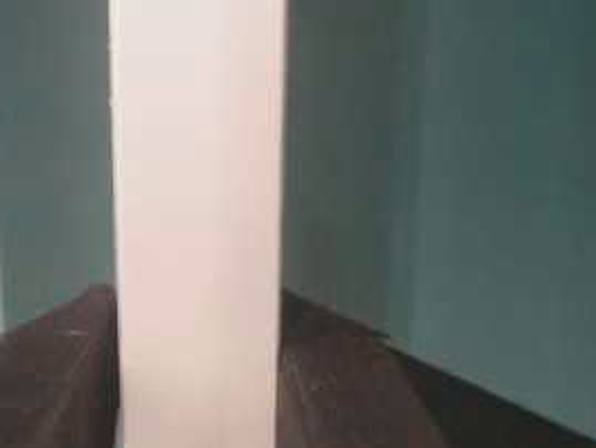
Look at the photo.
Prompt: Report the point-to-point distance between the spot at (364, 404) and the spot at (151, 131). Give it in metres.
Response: 0.030 metres

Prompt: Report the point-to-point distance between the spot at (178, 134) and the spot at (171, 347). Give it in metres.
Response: 0.019 metres

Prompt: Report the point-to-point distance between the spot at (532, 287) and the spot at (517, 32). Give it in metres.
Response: 0.044 metres

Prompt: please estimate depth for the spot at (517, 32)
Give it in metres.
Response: 0.219 metres

